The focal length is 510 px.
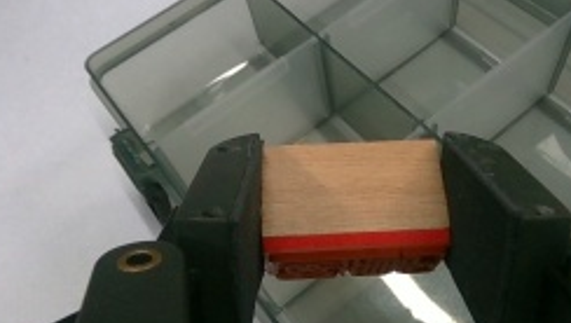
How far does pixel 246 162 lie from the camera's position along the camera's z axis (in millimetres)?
92

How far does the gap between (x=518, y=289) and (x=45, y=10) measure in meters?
0.264

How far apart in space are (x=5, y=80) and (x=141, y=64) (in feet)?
0.315

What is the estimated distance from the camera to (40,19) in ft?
0.858

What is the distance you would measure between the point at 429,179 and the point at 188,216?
0.049 meters

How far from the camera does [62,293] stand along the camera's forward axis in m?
0.180

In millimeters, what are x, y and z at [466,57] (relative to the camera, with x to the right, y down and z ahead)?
(72, -41, 199)

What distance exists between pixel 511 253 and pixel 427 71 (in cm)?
14.0

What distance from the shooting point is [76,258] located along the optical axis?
0.186 meters

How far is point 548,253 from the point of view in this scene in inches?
2.75

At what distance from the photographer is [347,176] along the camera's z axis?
0.100 meters

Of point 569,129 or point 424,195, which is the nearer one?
point 424,195

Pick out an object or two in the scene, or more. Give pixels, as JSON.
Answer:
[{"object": "red band", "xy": [356, 244]}]

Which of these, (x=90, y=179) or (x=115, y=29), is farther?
(x=115, y=29)

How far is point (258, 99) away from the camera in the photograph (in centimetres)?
16.5

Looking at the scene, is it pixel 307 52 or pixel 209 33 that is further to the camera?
pixel 209 33

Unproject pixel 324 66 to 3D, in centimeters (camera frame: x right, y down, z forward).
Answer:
(1.3, -3.2, 17.2)

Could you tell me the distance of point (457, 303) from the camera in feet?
0.501
